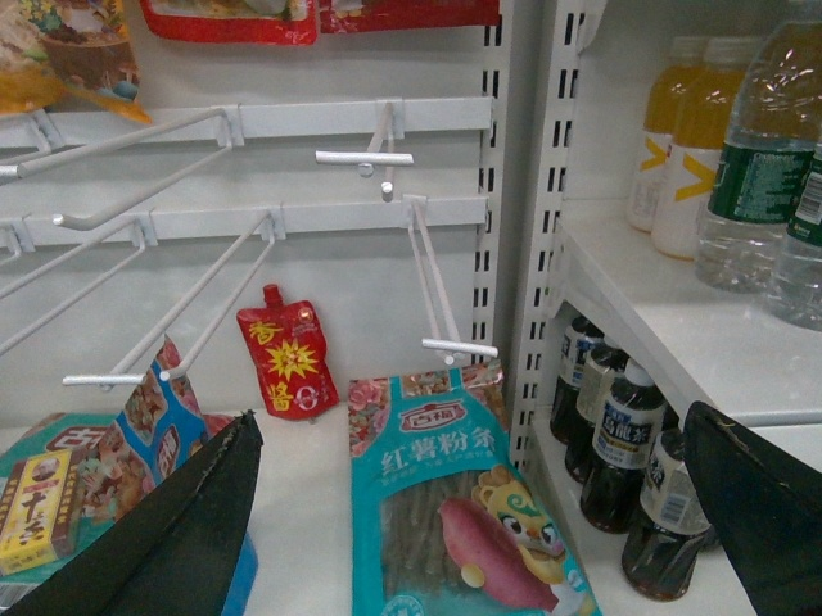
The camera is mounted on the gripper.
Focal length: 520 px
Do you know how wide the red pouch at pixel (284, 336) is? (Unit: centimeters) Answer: Around 9 cm.
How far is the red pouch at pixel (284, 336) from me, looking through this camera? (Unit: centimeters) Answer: Around 61 cm.
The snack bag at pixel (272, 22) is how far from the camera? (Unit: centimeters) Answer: Around 43 cm.
